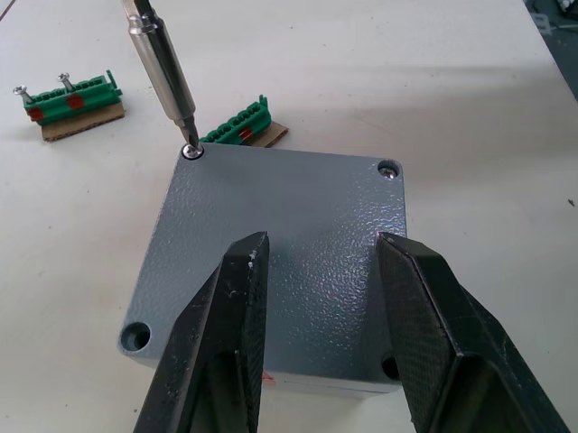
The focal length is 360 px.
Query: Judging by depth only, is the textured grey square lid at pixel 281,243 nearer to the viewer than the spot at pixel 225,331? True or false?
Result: False.
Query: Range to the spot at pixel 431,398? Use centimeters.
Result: Approximately 6.4 cm.
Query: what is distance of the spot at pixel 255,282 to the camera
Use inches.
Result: Approximately 3.0 in.
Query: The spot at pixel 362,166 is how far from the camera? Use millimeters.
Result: Approximately 118 mm.
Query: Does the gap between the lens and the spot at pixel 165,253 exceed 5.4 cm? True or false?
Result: True.
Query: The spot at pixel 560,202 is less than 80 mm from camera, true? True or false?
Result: False.
